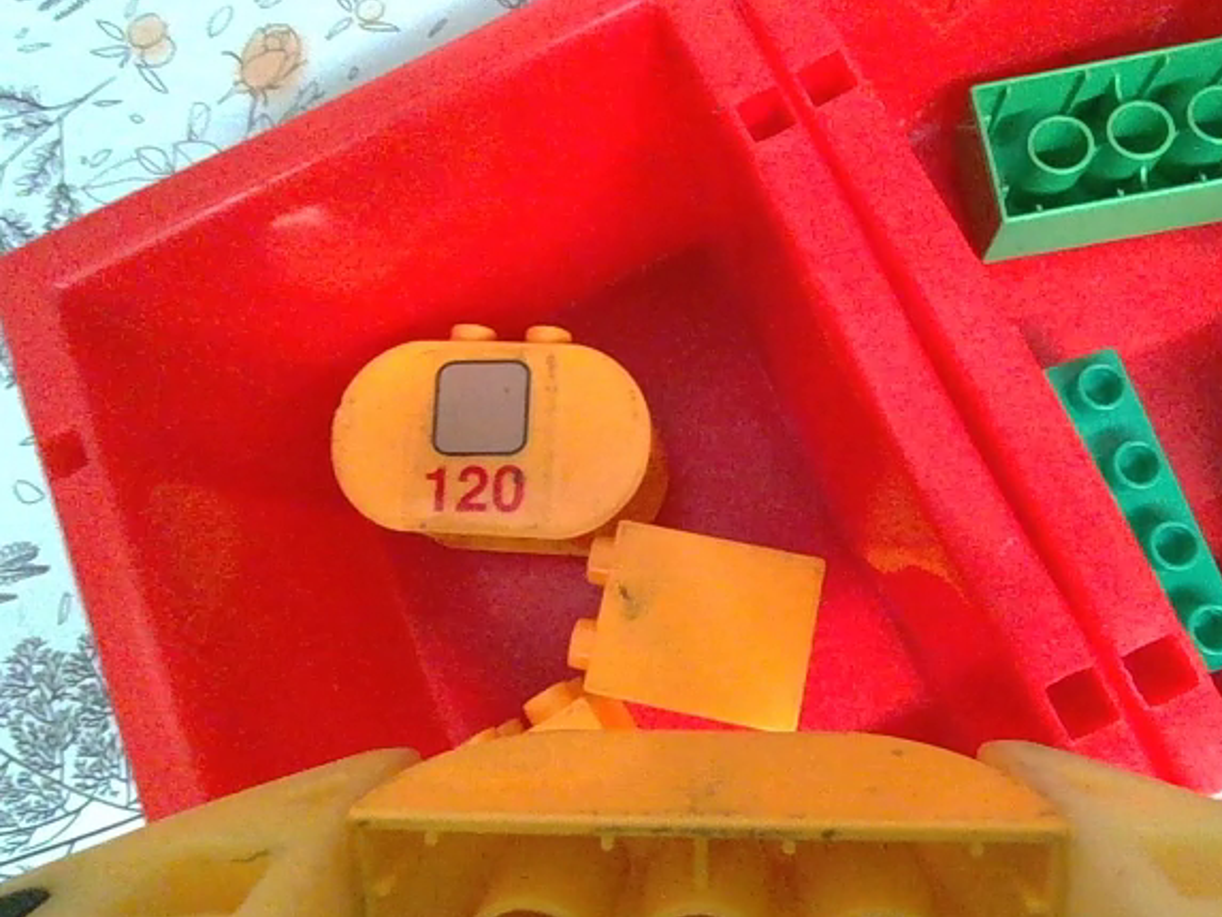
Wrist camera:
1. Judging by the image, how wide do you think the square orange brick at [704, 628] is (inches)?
1.5 in
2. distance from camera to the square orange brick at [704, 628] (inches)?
5.9 in
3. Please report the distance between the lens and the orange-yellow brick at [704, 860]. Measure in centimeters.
7.0 cm
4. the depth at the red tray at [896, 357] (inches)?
4.3 in
